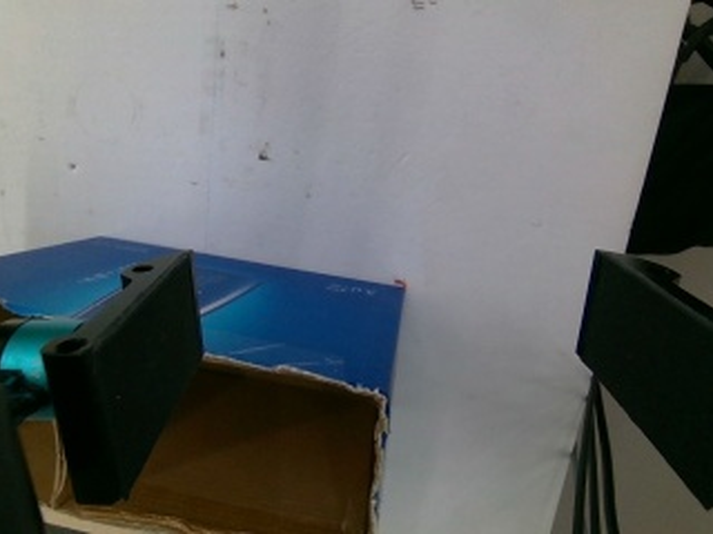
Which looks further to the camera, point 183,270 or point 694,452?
point 183,270

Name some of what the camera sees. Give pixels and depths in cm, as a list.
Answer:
- box (301, 334): 24.1 cm

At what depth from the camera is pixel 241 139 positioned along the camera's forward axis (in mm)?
349

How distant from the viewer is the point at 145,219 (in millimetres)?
373

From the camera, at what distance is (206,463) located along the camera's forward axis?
0.28 meters

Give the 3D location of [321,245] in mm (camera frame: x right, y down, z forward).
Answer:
(-26, -16, 358)

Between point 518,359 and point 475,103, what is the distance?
0.605 feet

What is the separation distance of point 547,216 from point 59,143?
14.49 inches

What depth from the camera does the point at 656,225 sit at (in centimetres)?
44.0

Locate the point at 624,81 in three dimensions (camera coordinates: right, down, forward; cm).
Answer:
(17.0, -11.8, 30.9)

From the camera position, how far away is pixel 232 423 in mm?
324

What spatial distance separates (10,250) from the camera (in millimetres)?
394

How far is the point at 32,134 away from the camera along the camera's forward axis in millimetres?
370

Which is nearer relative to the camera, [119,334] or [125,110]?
[119,334]

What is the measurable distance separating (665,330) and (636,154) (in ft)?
0.92

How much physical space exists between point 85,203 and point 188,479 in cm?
23.5

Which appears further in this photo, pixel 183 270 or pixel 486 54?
pixel 486 54

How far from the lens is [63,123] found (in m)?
0.36
